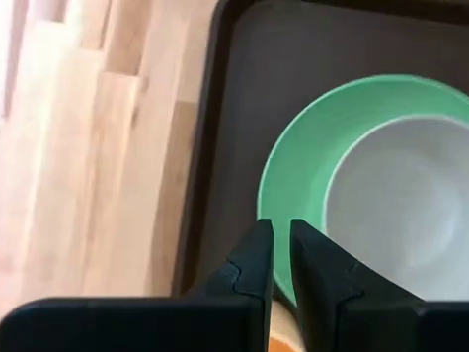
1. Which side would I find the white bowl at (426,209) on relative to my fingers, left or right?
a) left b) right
b
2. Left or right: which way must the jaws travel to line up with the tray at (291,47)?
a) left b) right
b
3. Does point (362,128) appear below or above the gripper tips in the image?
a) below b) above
b
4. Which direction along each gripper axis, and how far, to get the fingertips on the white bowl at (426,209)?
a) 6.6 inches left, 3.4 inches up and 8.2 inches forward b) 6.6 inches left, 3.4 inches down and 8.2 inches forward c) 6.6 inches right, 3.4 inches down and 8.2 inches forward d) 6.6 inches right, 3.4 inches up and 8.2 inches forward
c
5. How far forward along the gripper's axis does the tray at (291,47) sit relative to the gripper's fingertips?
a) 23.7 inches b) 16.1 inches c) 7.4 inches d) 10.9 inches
d
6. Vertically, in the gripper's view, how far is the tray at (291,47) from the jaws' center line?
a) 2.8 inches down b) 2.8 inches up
b
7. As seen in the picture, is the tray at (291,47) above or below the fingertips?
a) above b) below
a
